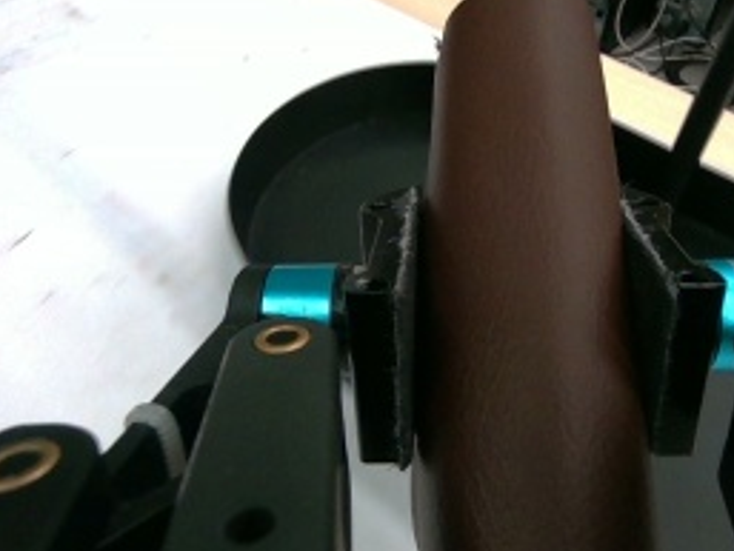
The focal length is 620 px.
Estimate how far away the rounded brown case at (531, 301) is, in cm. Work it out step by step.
Actual span ≈ 2.9 cm
Opposite edges: (427, 308), (618, 297)
Apparent span = √((618 - 427)² + (308 - 297)²) = 191 px
Distance from the camera = focal length · actual span / apparent span = 620 · 2.9 / 191 = 9.4 cm
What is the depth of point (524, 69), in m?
0.11
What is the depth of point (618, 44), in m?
1.51
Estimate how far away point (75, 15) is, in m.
0.35
